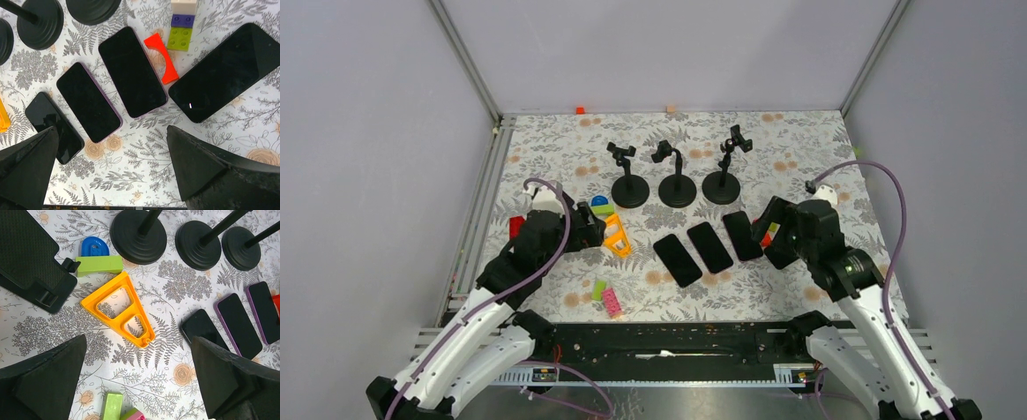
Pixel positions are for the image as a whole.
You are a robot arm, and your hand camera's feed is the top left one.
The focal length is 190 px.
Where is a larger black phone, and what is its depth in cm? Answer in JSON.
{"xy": [228, 72], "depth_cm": 26.4}
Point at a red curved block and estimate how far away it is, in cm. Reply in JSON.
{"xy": [166, 58], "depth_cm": 27.9}
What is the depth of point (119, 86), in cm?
32.5
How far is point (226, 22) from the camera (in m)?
0.271
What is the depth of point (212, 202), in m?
0.082
